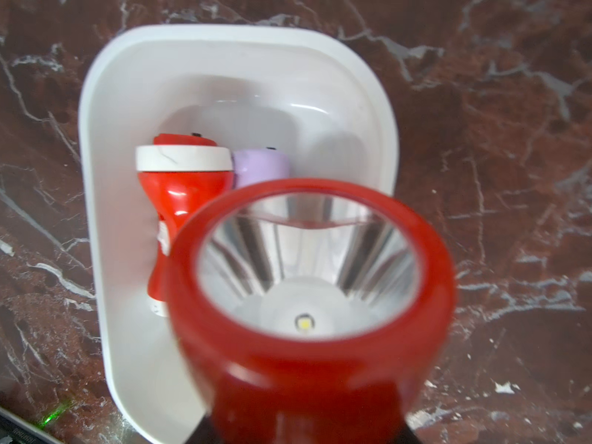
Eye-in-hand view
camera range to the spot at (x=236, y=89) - 168 mm
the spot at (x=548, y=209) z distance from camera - 149 mm
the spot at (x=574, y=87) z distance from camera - 134 mm
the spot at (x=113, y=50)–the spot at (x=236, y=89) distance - 66 mm
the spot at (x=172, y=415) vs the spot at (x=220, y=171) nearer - the spot at (x=220, y=171)
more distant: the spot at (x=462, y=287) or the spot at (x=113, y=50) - the spot at (x=462, y=287)
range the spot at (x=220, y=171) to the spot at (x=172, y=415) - 181 mm
